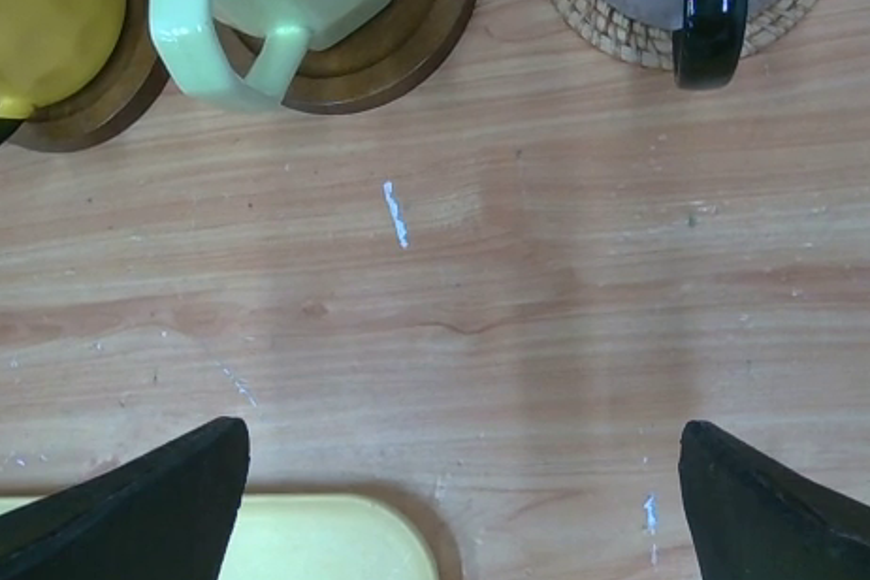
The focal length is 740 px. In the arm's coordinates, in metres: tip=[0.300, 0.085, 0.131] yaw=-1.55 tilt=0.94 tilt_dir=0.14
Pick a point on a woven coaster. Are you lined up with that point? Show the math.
Woven coaster: at (644, 46)
Where the gripper would land, going straight down: (524, 420)
Error right in the picture ≈ 0.044 m
Error up in the picture ≈ 0.131 m
Picture right, in the arm's axes = (cos(yaw), sin(yaw)) = (cos(-1.55), sin(-1.55)) = (0.021, -1.000)
Picture up, in the arm's axes = (-sin(yaw), cos(yaw)) = (1.000, 0.021)
Move = error right × picture right + error up × picture up = 0.044 × (0.021, -1.000) + 0.131 × (1.000, 0.021) = (0.132, -0.041) m
Goal = tip + move = (0.300, 0.085) + (0.132, -0.041) = (0.432, 0.044) m
Distance to move = √(0.132² + (-0.041)²) = 0.138 m
Lined up (within 0.02 m)? 0.138 ≥ 0.02, so no
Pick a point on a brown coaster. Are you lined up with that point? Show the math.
Brown coaster: at (76, 123)
Where the gripper would land, going straight down: (524, 420)
Error right in the picture ≈ -0.176 m
Error up in the picture ≈ 0.115 m
Picture right, in the arm's axes = (cos(yaw), sin(yaw)) = (cos(-1.55), sin(-1.55)) = (0.021, -1.000)
Picture up, in the arm's axes = (-sin(yaw), cos(yaw)) = (1.000, 0.021)
Move = error right × picture right + error up × picture up = -0.176 × (0.021, -1.000) + 0.115 × (1.000, 0.021) = (0.111, 0.178) m
Goal = tip + move = (0.300, 0.085) + (0.111, 0.178) = (0.411, 0.263) m
Distance to move = √(0.111² + 0.178²) = 0.210 m
Lined up (within 0.02 m)? 0.210 ≥ 0.02, so no
